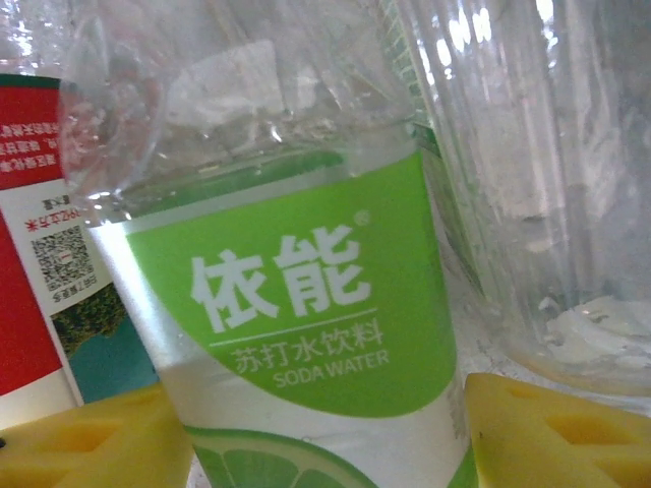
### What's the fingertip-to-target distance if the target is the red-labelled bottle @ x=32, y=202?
About 2.8 inches

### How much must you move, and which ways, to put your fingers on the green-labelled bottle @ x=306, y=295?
Left 0.2 inches, up 1.6 inches, back 0.8 inches

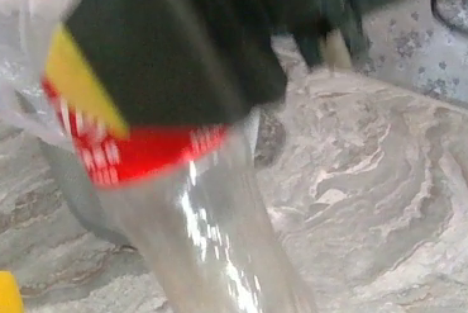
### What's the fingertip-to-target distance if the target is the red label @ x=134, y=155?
About 3.7 inches

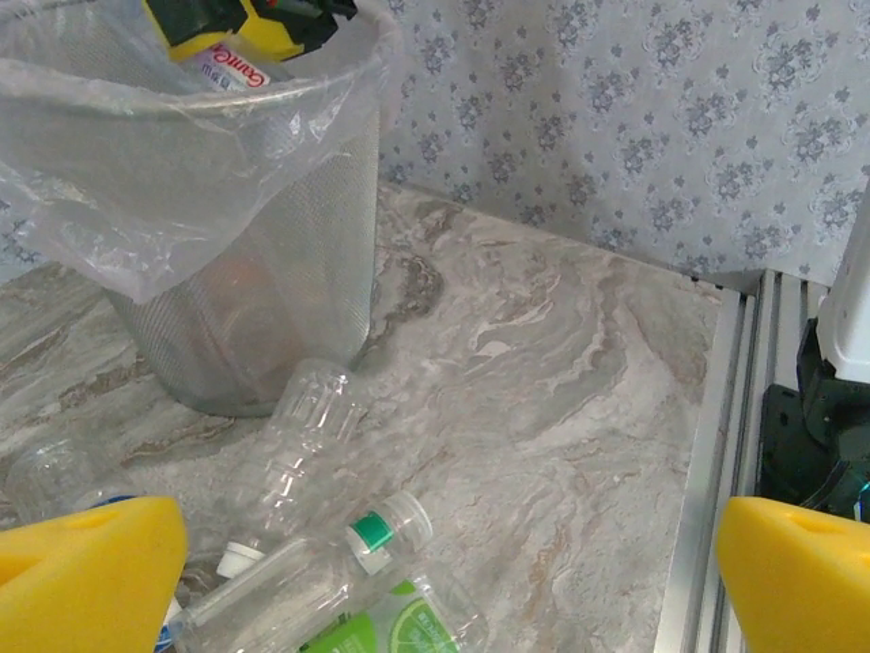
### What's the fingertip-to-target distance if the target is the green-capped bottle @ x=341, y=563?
About 12.5 inches

